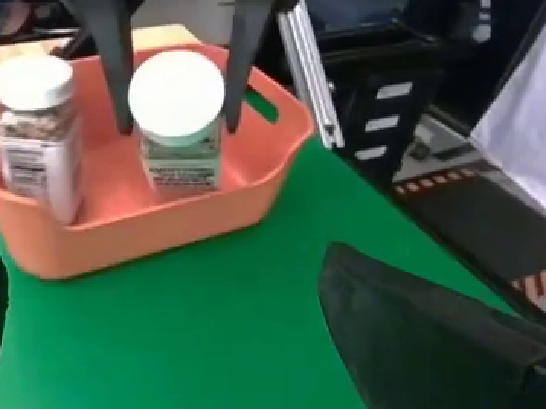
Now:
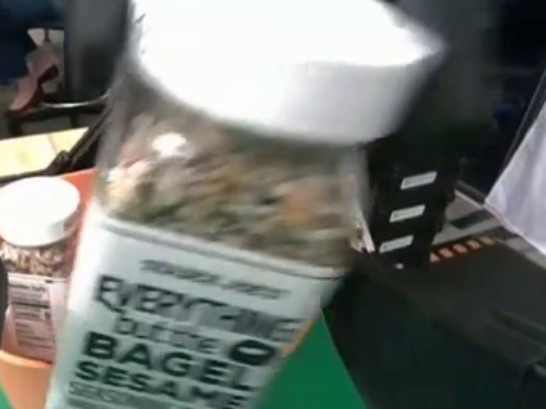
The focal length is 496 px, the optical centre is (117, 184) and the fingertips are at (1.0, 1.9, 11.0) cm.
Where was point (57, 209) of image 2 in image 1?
[53, 78]
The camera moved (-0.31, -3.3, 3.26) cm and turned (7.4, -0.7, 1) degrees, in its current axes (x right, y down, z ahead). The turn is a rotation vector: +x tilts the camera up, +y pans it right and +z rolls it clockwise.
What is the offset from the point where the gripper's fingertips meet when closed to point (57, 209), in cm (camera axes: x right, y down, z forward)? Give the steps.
Same point in image 1: (53, 78)
Lens distortion: small
Corrected for the turn = (53, 78) rotated by (-7.4, 0.7, -1) degrees = (59, 145)
Shift in y = 145 - 209 = -64 px
Pixels from centre = 145 - 184 = -39 px
Depth = (focal length * move down - pixels from centre * move ahead) / shift = (496 * (-3.3) - (-39) * 3.26) / (-64) = (-1636.8 - (-127.14)) / (-64) = -1509.66 / (-64) = 23.6 cm
Right of the camera = (x - centre x) * depth / focal length = (57 - 117) * 23.6 / 496 = -2.9 cm
Down from the camera = (y - centre y) * depth / focal length = (209 - 184) * 23.6 / 496 = 1.2 cm
Offset = (right, down, depth) - fingertips = (-2.9, 1.2, 23.6) - (1.0, 1.9, 11.0) = (-3.9, -0.7, 12.6) cm
If I closed now, would that point be between the fingertips? no
